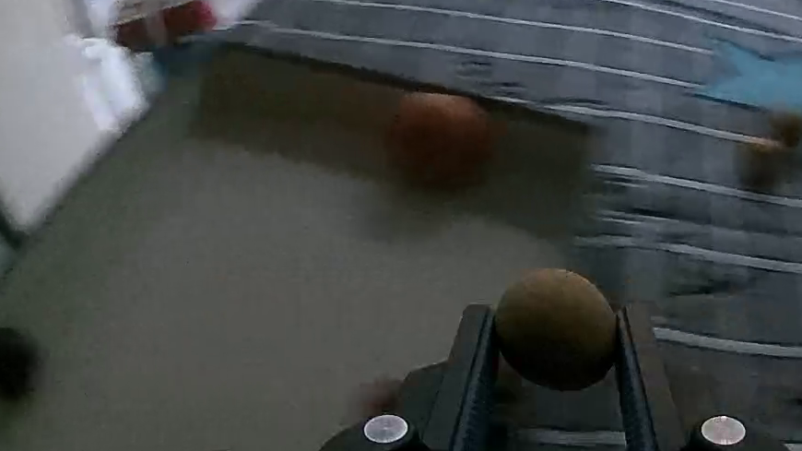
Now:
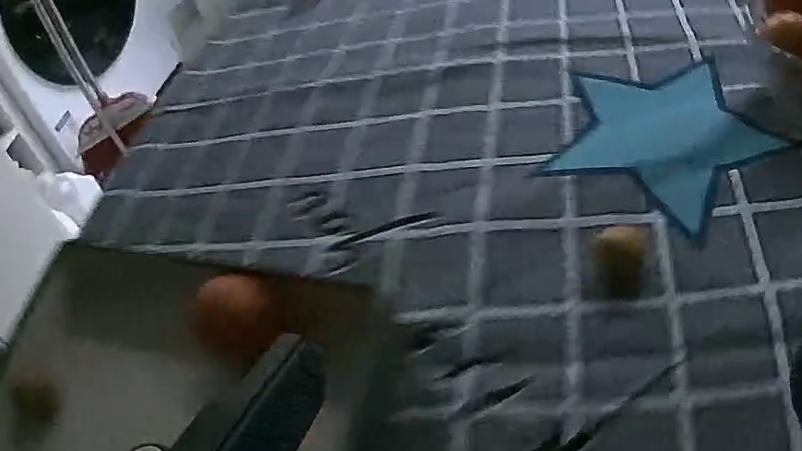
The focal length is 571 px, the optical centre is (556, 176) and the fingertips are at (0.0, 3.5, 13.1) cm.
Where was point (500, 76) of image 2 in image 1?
[639, 18]
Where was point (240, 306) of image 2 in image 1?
[456, 117]
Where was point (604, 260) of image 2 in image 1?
[747, 163]
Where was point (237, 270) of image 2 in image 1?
[450, 92]
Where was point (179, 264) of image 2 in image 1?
[374, 79]
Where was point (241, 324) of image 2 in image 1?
[450, 134]
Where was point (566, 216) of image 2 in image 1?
[707, 127]
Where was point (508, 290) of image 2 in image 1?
[668, 167]
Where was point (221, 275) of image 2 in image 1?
[433, 92]
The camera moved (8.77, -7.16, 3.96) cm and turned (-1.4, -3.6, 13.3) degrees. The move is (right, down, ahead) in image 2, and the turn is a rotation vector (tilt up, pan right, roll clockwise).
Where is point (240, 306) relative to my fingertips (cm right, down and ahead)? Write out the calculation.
Same point in image 1: (456, 117)
Lens distortion: too large to triangulate
Depth ≈ 18.8 cm
Right of the camera ≈ -11.9 cm
Down from the camera ≈ 4.9 cm
From the fingertips = (right, down, depth) − fingertips = (-11.9, 4.9, 18.8) − (0.0, 3.5, 13.1) = (-11.9, 1.4, 5.7) cm
Between the fingers? no
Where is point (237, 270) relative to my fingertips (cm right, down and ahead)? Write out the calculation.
Same point in image 1: (450, 92)
Lens distortion: too large to triangulate
Depth ≈ 20.2 cm
Right of the camera ≈ -12.8 cm
Down from the camera ≈ 3.8 cm
From the fingertips = (right, down, depth) − fingertips = (-12.8, 3.8, 20.2) − (0.0, 3.5, 13.1) = (-12.8, 0.3, 7.1) cm
Between the fingers? no
